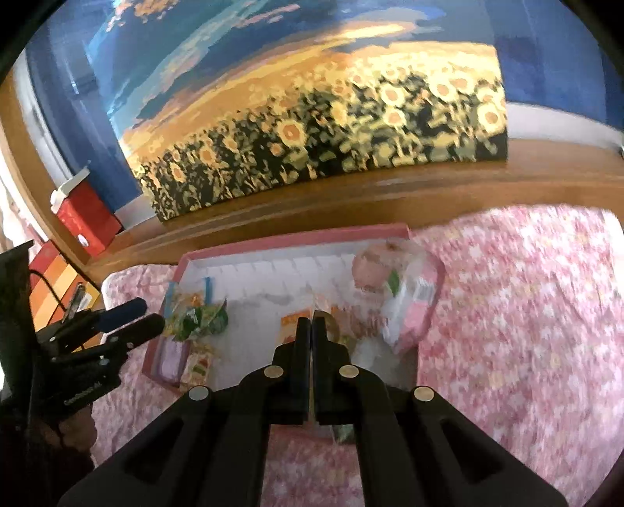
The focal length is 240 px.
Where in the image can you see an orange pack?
(291, 326)

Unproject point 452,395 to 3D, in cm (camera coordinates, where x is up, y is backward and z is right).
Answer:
(-9.7, -13.2, 10.1)

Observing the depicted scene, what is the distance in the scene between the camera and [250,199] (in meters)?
0.271

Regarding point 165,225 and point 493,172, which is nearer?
point 493,172

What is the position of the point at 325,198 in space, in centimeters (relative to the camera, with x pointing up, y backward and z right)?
(6.1, -22.8, 1.3)

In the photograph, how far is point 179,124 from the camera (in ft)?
0.735

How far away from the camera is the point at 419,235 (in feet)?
0.692

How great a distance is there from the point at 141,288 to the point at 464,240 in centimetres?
46.3

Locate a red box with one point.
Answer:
(88, 218)

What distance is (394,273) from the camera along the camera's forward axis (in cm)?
13.9

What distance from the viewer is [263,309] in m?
0.234

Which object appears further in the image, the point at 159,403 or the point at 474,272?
the point at 159,403

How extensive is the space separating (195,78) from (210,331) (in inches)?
10.69

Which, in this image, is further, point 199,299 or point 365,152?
point 199,299

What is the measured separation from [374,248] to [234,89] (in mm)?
208

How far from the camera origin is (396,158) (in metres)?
0.207

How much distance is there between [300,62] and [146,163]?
0.260 metres

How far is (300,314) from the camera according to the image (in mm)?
208

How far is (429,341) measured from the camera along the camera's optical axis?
0.166 meters
